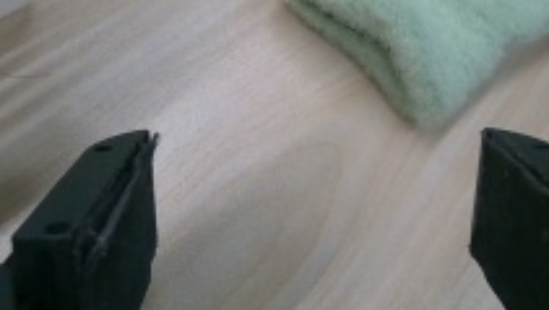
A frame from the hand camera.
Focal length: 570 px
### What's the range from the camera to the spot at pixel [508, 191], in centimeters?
Approx. 8.6cm

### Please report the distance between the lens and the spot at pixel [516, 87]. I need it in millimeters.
Approx. 177mm

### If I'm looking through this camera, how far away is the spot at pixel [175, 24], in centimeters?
Approx. 15.0cm

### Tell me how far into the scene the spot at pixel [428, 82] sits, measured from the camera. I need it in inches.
Approx. 6.1in

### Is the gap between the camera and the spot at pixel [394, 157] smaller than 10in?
Yes

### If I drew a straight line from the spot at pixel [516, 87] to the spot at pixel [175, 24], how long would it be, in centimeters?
Approx. 10.7cm

